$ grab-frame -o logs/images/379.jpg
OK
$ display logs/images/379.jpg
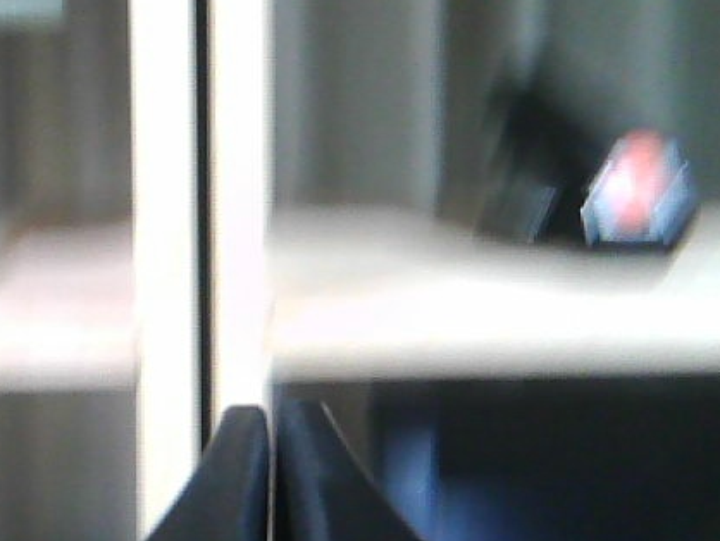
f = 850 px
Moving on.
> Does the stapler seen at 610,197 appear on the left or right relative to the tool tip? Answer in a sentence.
In this image, the stapler seen at 610,197 sits on the gripper's right.
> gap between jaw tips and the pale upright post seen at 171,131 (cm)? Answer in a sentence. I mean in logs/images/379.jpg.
The Euclidean distance from the gripper fingertips to the pale upright post seen at 171,131 is 17.2 cm.
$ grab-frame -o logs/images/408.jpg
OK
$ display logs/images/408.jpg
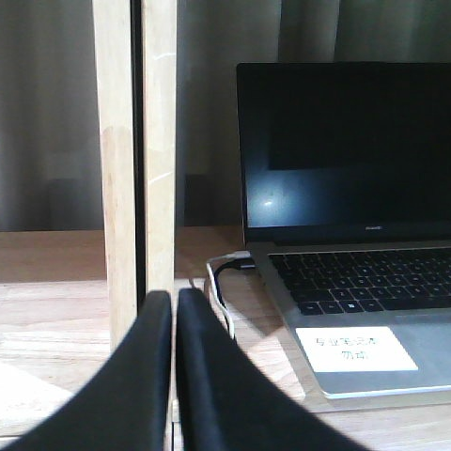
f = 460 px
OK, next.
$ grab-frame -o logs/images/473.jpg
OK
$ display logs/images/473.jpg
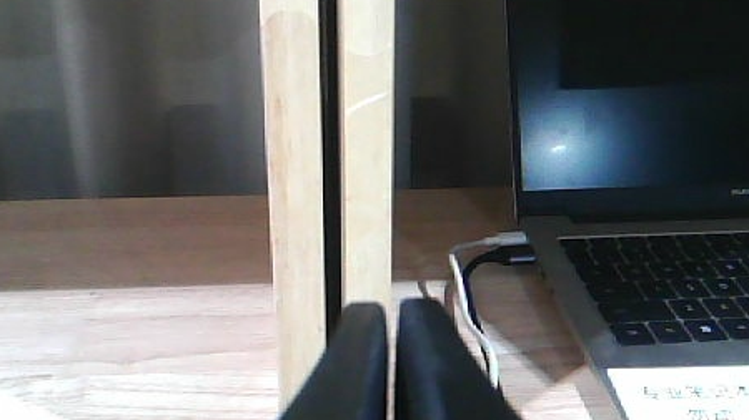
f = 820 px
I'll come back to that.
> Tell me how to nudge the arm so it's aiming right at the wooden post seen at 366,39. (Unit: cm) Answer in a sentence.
Lining the jaws up with the wooden post seen at 366,39 requires a translation of 0.4 cm left and 0.9 cm up.
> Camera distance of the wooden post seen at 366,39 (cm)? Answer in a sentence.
The distance between the lens and the wooden post seen at 366,39 is 26.1 cm.
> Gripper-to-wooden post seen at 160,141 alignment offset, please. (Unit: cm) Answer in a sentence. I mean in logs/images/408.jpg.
The horizontal and vertical correction to target the wooden post seen at 160,141 is 0.4 cm left and 0.9 cm up.
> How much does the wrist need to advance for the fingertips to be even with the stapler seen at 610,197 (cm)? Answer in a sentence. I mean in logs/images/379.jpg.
Depth-wise, along the approach, the stapler seen at 610,197 lies in front of the fingers by 24.3 cm.
